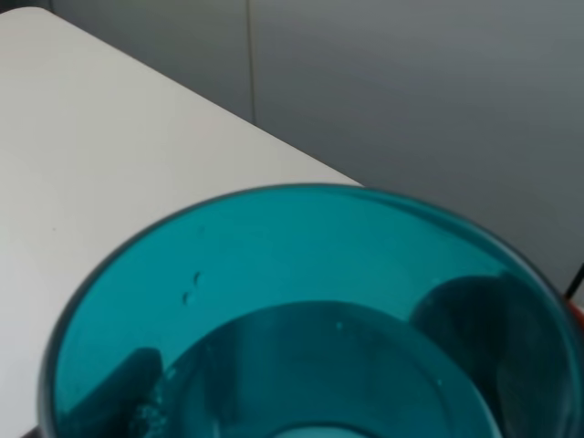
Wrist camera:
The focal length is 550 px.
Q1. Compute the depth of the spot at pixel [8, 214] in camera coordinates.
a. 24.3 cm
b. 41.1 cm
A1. b. 41.1 cm

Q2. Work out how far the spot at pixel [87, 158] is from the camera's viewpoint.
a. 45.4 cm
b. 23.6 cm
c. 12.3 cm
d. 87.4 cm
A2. a. 45.4 cm

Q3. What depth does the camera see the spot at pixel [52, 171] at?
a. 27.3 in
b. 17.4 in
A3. b. 17.4 in

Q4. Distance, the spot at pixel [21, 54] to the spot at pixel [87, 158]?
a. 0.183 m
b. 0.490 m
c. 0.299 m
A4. a. 0.183 m

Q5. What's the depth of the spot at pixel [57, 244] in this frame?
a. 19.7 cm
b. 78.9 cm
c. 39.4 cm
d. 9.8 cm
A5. c. 39.4 cm

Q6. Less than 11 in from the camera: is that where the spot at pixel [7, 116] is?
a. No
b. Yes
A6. a. No

